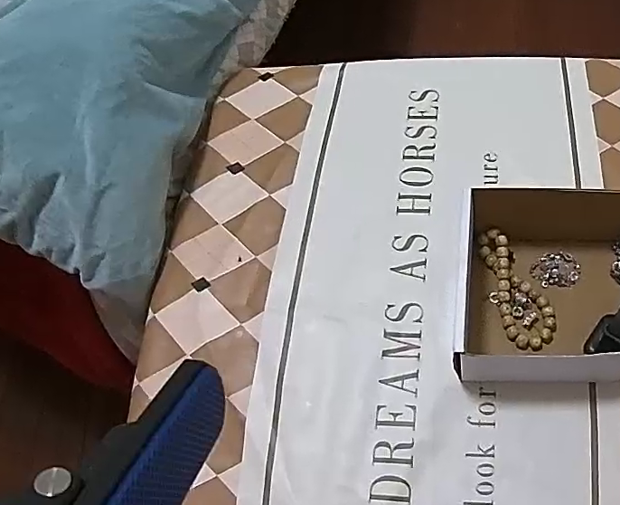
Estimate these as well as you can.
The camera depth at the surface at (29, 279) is 54.1 cm.
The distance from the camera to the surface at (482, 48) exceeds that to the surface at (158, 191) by 63.5 cm.
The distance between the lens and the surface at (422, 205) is 43.9 cm.
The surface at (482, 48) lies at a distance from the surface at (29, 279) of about 99.2 cm.
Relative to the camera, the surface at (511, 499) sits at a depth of 31.9 cm.
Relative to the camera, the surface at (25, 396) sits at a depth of 98.9 cm.
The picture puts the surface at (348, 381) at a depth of 38.7 cm.
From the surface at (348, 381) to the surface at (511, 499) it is 13.8 cm.
